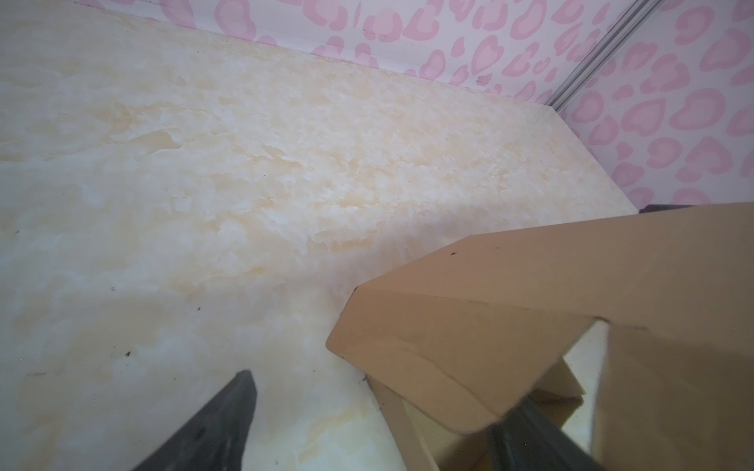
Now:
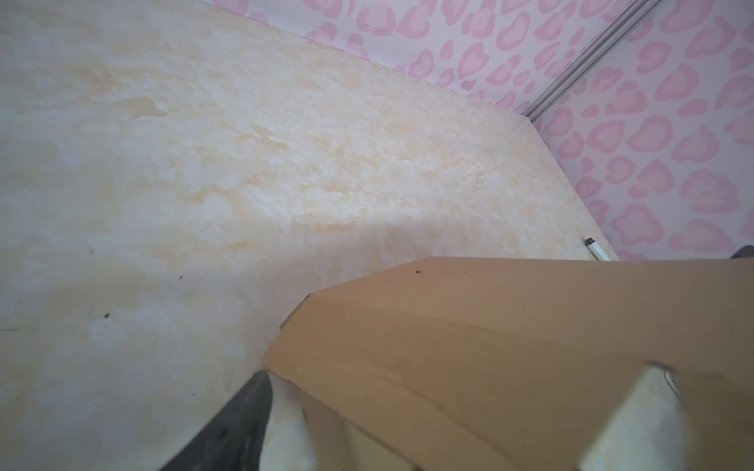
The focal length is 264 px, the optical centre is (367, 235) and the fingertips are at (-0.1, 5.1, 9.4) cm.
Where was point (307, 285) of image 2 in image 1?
[326, 308]
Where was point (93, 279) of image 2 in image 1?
[115, 317]
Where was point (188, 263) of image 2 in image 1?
[205, 293]
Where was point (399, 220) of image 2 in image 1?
[420, 230]
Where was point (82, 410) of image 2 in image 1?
[106, 455]
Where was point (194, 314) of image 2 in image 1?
[213, 346]
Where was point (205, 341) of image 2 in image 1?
[225, 374]
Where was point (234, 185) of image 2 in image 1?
[248, 209]
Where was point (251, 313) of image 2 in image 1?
[270, 340]
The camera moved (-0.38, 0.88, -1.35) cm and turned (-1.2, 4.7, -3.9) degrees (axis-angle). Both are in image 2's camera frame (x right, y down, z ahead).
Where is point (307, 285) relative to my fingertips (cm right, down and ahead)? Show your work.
In image 1: (326, 308)
Lens distortion: small, but non-square pixels can throw off triangulation
Depth ≈ 25.3 cm
Right of the camera ≈ -5.7 cm
Down from the camera ≈ 4.5 cm
From the fingertips = (right, down, depth) - fingertips = (-5.7, 4.5, 25.3) - (-0.1, 5.1, 9.4) = (-5.6, -0.6, 15.9) cm
Between the fingers? no
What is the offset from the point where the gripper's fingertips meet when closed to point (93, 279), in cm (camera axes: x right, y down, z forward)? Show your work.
In image 1: (115, 317)
Lens distortion: small
With the camera's turn undone = (115, 317) rotated by (1.2, -4.7, 3.9) degrees = (66, 299)
Shift in x = 66 - 93 = -27 px
Pixels from centre = 66 - 367 = -301 px
Depth = (focal length × move right - pixels from centre × move ahead) / shift = (264 × (-0.38) - (-301) × (-1.35)) / (-27) = (-100.32 - 406.35) / (-27) = -506.67 / (-27) = 18.8 cm
Right of the camera ≈ -19.5 cm
Down from the camera ≈ 2.9 cm
From the fingertips = (right, down, depth) - fingertips = (-19.5, 2.9, 18.8) - (-0.1, 5.1, 9.4) = (-19.4, -2.2, 9.4) cm
Between the fingers? no
